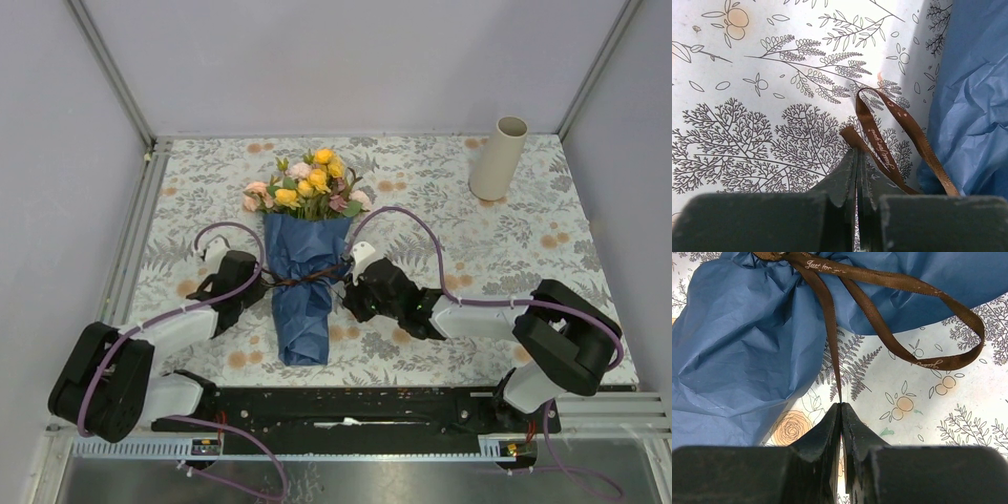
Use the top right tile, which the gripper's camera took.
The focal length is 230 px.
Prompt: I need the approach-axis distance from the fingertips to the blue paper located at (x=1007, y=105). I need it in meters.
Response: 0.009 meters

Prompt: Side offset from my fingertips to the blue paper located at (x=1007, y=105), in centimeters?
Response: right 8.3 centimeters

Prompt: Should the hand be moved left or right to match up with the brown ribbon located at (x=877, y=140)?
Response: right

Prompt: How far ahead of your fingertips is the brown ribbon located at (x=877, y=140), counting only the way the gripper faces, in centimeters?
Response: 1.3 centimeters

